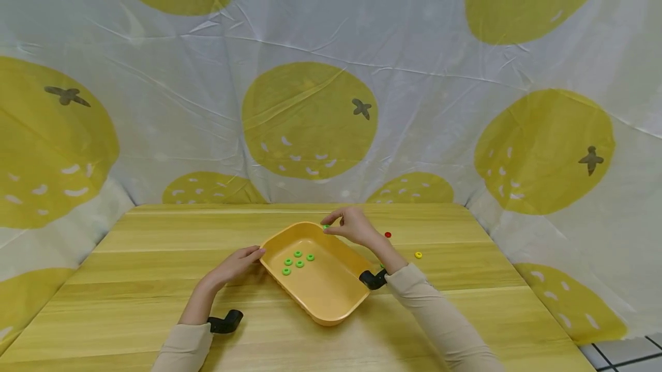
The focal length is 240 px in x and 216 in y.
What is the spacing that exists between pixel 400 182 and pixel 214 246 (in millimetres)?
540

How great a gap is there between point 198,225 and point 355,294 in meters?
0.449

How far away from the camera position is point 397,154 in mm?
674

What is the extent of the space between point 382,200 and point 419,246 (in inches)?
7.86

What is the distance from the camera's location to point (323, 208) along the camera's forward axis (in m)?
0.728

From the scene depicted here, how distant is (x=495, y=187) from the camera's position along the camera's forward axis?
694mm

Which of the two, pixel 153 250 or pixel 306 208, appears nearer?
pixel 153 250

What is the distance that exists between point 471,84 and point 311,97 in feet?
1.223

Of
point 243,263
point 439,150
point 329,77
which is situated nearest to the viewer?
point 243,263

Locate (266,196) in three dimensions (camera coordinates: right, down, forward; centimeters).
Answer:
(-21.0, 3.2, 71.9)

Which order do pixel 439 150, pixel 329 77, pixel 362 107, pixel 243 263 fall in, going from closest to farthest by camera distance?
1. pixel 243 263
2. pixel 329 77
3. pixel 362 107
4. pixel 439 150

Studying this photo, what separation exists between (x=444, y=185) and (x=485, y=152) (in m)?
0.151

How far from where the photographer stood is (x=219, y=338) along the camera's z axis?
0.439 metres

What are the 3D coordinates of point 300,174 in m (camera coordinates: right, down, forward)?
(-0.104, -0.035, 0.674)

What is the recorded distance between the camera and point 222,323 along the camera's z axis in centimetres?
41.1

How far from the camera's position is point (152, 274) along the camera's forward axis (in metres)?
0.514

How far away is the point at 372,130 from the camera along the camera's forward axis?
2.018ft

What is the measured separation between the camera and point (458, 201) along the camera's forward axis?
0.804 metres

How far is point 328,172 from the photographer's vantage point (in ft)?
2.236

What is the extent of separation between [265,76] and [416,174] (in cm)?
49.3

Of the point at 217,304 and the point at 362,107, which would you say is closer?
the point at 217,304

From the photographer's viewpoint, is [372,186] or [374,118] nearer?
[374,118]

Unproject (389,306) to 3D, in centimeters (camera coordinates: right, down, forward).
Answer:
(10.5, 26.9, 49.4)
